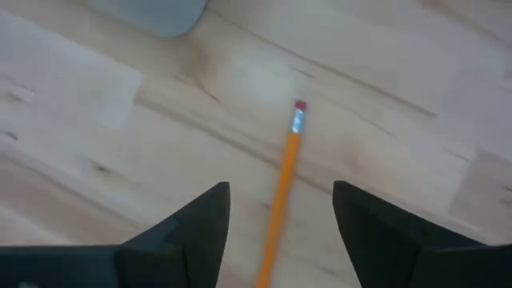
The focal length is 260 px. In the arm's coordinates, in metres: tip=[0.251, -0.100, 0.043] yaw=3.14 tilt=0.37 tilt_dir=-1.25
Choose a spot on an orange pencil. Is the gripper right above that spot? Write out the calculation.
Orange pencil: pixel (278, 214)
Where the gripper would land: (283, 173)
Offset right in the picture ≈ -0.003 m
Offset up in the picture ≈ -0.027 m
Picture right, in the arm's axes = (cos(yaw), sin(yaw)) = (cos(3.14), sin(3.14)) = (-1.000, 0.002)
Picture up, in the arm's axes = (-sin(yaw), cos(yaw)) = (-0.002, -1.000)
Move = offset right · picture right + offset up · picture up = -0.003 · (-1.000, 0.002) + (-0.027) · (-0.002, -1.000) = (0.003, 0.027) m
Target = tip + move = (0.251, -0.100) + (0.003, 0.027) = (0.254, -0.073) m
Length of the move = √(0.003² + 0.027²) = 0.027 m
Lined up (within 0.02 m)? 0.027 ≥ 0.02, so no
